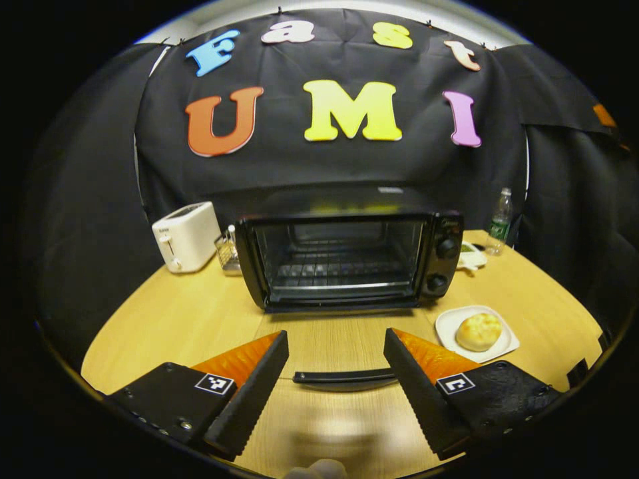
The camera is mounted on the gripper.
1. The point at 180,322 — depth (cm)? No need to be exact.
31 cm
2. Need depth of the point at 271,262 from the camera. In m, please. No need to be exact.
0.35 m
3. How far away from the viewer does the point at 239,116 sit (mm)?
541 mm
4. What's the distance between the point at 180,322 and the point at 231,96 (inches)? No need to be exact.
29 in
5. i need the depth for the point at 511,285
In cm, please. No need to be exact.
31 cm
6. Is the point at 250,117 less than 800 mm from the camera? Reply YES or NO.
YES
